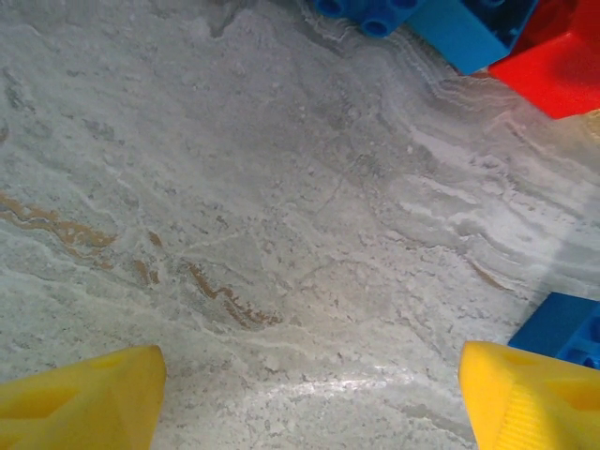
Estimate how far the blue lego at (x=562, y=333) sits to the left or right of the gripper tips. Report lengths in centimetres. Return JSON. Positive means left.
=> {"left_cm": -9.3}
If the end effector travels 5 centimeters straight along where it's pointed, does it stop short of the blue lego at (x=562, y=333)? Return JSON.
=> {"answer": false}
